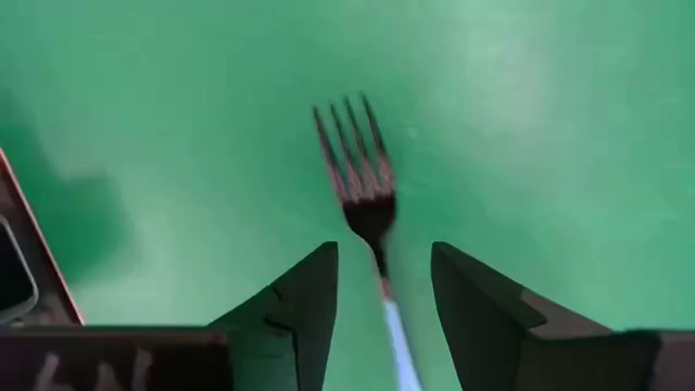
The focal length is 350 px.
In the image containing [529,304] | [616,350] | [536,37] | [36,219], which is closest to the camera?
[616,350]

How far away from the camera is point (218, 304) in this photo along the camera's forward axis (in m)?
0.16

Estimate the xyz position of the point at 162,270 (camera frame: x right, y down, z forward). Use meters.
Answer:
(-0.084, 0.032, 0.155)

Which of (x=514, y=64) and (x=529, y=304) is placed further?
(x=514, y=64)

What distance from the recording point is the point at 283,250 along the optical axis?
0.15 meters

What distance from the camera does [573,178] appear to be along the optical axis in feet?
0.43

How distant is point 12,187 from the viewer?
0.15 metres

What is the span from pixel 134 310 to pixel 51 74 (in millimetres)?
106

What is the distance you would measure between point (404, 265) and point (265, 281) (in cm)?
6.0

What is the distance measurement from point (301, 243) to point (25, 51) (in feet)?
0.44

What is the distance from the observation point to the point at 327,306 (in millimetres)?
84

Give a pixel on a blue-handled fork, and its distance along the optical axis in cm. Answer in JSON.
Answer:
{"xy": [358, 163], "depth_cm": 13.8}

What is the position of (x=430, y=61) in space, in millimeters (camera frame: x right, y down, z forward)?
(29, -50, 128)

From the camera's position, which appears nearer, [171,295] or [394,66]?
[394,66]

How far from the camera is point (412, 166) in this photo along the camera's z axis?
0.14 metres

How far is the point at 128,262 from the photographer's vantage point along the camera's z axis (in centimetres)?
15.6

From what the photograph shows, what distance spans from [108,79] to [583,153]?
187mm

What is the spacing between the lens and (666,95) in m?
0.12
